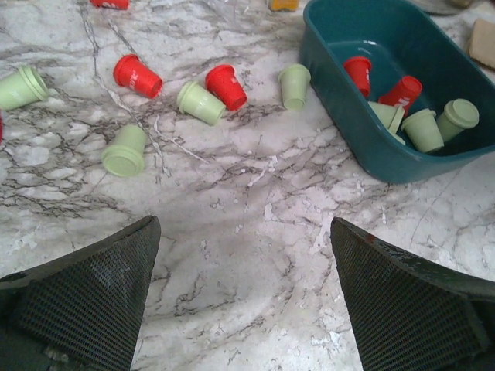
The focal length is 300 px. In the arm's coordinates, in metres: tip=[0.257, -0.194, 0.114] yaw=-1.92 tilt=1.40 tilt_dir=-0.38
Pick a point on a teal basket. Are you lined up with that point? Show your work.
Teal basket: at (387, 31)
Spot straight below the gripper: (219, 276)
Gap right in the image ≈ 0.210 m
Gap up in the image ≈ 0.326 m
Image right, in the arm's axes = (cos(yaw), sin(yaw)) = (cos(-1.92), sin(-1.92)) = (-0.342, -0.940)
Image up, in the arm's axes = (-sin(yaw), cos(yaw)) = (0.940, -0.342)
Move = gap right × image right + gap up × image up = 0.210 × (-0.342, -0.940) + 0.326 × (0.940, -0.342) = (0.235, -0.309) m
Goal = tip + move = (0.257, -0.194) + (0.235, -0.309) = (0.492, -0.503) m
Length of the move = √(0.235² + (-0.309)²) = 0.388 m
Lined up (within 0.02 m)? 0.388 ≥ 0.02, so no
